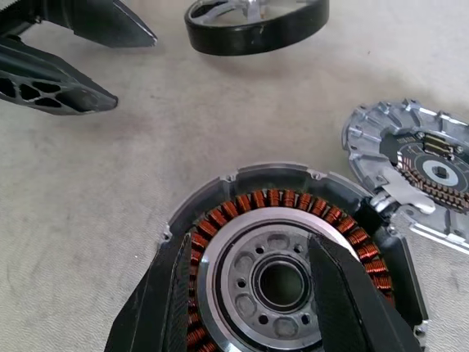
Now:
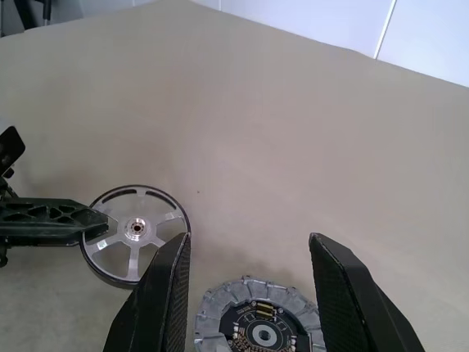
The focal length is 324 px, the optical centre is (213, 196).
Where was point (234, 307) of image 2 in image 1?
[393, 135]
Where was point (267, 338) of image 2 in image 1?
[444, 176]
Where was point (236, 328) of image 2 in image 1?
[399, 157]
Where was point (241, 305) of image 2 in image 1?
[403, 135]
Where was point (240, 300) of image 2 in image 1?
[404, 125]
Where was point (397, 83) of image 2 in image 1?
out of view
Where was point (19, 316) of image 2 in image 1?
[108, 114]
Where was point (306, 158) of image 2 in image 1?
out of view
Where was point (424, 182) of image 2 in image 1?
out of view
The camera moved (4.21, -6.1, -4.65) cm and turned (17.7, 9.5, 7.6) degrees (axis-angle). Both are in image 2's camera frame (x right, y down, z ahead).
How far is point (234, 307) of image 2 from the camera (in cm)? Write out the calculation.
Same point in image 1: (393, 135)
Lens distortion: small
With the camera's turn undone = (393, 135) rotated by (-17.7, -9.5, -7.6) degrees = (323, 219)
Shift in x = 323 - 234 = 89 px
Pixels from centre = 323 - 213 = 110 px
Depth = (focal length × move right - pixels from centre × move ahead) / shift = (324 × 4.21 - 110 × (-4.65)) / 89 = (1364.04 - (-511.5)) / 89 = 1875.54 / 89 = 21.1 cm
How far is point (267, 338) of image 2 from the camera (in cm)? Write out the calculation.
Same point in image 1: (444, 176)
Lens distortion: small
With the camera's turn undone = (444, 176) rotated by (-17.7, -9.5, -7.6) degrees = (376, 250)
Shift in x = 376 - 267 = 109 px
Pixels from centre = 376 - 213 = 163 px
Depth = (focal length × move right - pixels from centre × move ahead) / shift = (324 × 4.21 - 163 × (-4.65)) / 109 = (1364.04 - (-757.95)) / 109 = 2121.99 / 109 = 19.5 cm
